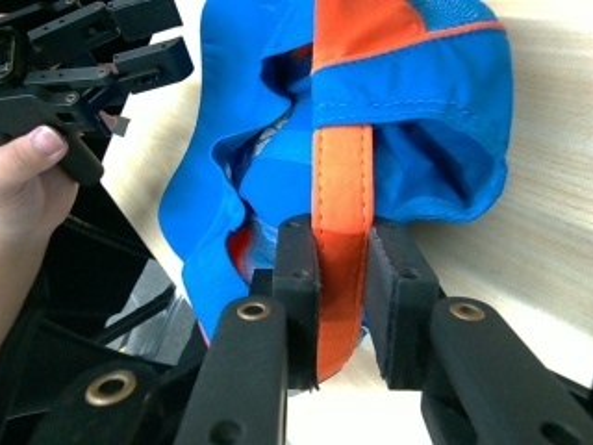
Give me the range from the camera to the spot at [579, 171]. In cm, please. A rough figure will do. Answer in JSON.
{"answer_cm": 13}
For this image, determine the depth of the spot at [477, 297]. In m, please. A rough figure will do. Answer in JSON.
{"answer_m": 0.15}
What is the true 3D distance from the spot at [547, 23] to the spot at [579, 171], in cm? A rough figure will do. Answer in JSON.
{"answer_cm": 6}
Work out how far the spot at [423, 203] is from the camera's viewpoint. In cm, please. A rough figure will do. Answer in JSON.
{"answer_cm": 12}
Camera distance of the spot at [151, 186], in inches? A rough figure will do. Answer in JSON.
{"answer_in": 14}
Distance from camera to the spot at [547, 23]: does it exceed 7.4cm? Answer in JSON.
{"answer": true}
